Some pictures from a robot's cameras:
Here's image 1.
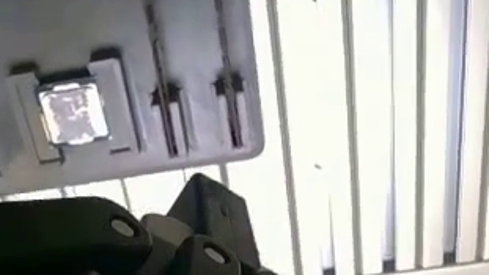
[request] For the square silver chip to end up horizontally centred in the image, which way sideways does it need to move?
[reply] right
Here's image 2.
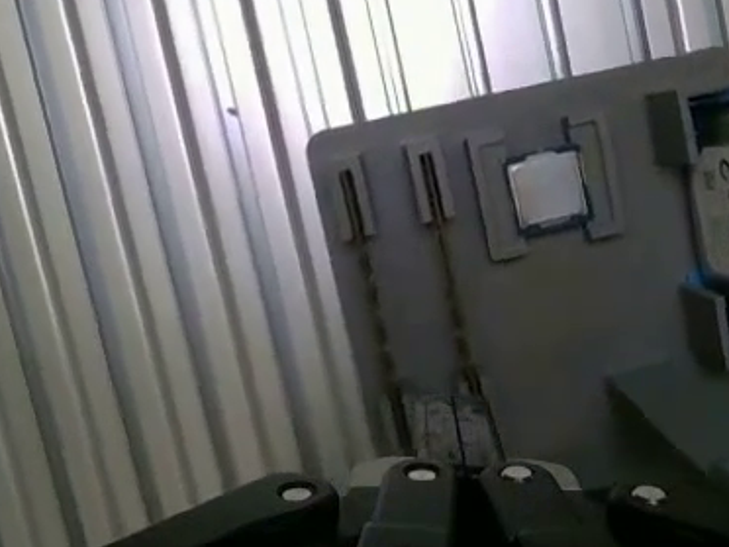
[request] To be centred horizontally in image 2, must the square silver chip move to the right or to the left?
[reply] left
